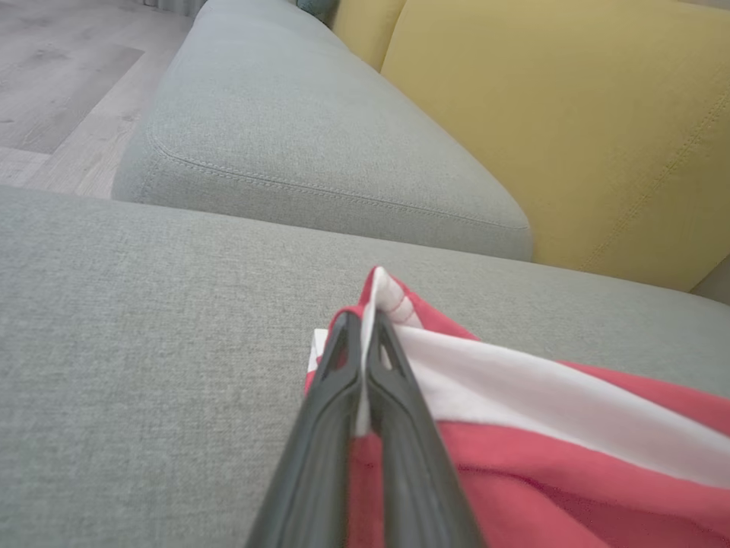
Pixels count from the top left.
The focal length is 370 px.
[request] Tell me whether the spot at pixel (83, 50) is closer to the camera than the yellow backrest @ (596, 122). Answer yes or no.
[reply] no
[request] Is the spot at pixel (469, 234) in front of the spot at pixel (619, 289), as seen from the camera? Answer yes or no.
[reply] no
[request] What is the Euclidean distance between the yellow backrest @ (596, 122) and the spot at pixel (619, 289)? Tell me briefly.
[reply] Estimated: 308 mm.
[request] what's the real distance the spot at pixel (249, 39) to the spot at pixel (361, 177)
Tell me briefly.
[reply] My estimate is 584 mm.
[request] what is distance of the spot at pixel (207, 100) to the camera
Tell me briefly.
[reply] Close to 455 mm.
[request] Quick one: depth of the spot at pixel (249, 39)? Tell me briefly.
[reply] Roughly 806 mm from the viewpoint.
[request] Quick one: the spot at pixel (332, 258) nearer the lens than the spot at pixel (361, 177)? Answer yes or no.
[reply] yes
